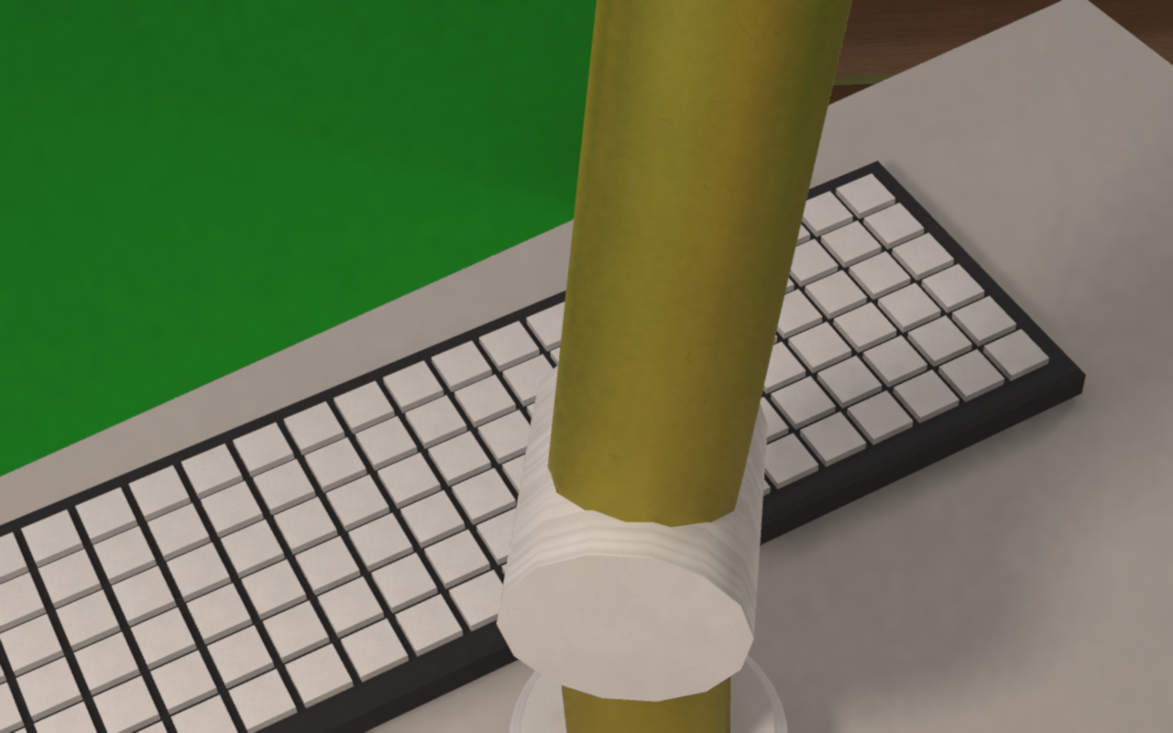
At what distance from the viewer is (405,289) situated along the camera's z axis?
182.0 centimetres

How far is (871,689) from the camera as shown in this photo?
614 mm

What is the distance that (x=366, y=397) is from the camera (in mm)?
684

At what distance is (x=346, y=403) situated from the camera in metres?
0.68

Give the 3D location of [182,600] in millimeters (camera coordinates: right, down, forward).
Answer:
(-131, 76, 633)

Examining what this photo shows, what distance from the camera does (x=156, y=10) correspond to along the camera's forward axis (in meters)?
2.12

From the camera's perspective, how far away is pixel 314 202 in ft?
6.25

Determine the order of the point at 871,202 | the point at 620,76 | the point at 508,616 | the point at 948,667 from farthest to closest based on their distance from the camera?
the point at 871,202
the point at 948,667
the point at 508,616
the point at 620,76

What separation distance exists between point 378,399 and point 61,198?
1335 mm

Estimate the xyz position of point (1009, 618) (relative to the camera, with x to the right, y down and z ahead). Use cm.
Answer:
(13.7, 8.2, 62.9)

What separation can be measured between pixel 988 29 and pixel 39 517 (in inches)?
50.96

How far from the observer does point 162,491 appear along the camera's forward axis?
0.66 meters

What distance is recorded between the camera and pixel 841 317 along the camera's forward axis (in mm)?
698

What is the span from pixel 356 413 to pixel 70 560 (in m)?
0.11

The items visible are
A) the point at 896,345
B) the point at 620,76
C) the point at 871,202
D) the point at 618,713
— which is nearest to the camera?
the point at 620,76

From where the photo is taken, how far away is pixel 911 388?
0.67 meters

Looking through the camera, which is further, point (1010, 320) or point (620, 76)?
point (1010, 320)

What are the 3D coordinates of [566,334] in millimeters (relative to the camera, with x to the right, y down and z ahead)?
(-4, -7, 436)

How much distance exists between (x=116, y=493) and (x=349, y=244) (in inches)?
47.88

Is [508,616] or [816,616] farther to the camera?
[816,616]

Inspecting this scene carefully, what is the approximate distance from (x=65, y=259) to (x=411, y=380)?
126.4cm

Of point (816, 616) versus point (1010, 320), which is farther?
point (1010, 320)

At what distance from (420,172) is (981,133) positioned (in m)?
1.19
